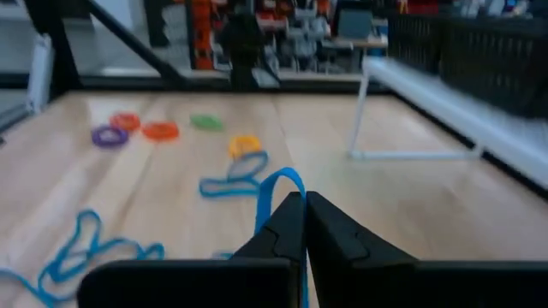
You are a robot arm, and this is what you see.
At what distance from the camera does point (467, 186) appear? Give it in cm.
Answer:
36.0 centimetres
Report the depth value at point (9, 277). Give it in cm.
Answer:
21.5 centimetres
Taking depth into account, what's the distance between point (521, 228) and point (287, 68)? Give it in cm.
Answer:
206.4 centimetres
